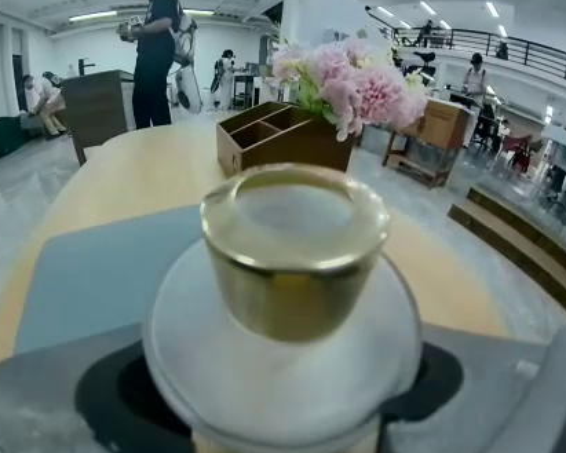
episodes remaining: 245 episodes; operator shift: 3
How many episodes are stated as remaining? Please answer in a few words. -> 245 episodes
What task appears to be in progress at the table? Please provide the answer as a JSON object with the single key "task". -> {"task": "handling a gold-rimmed cup-like object on a saucer-like disc"}
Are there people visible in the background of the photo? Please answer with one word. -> Yes
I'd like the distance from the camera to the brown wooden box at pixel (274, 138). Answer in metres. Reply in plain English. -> From the lens, the brown wooden box at pixel (274, 138) is about 0.218 metres away.
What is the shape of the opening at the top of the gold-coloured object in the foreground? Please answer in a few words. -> Round, like a ring
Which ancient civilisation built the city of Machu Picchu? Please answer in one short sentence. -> Machu Picchu was built by the Inca civilisation.
